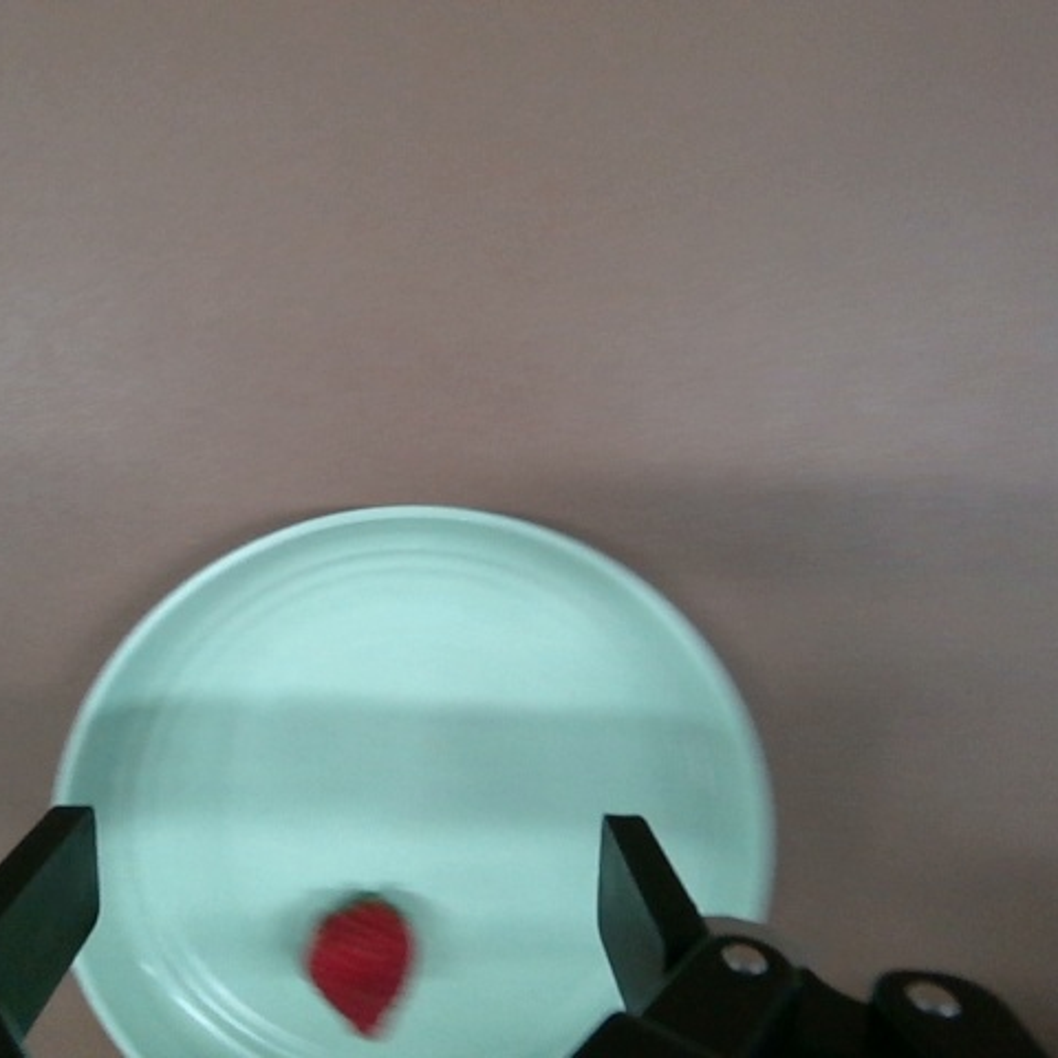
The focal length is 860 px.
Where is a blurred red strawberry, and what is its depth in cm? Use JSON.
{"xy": [360, 964], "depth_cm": 23.7}
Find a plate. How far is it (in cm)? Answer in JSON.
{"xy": [419, 660], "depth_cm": 24.9}
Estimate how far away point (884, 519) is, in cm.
25.2
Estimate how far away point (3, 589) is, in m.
0.25
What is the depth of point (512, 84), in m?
0.24
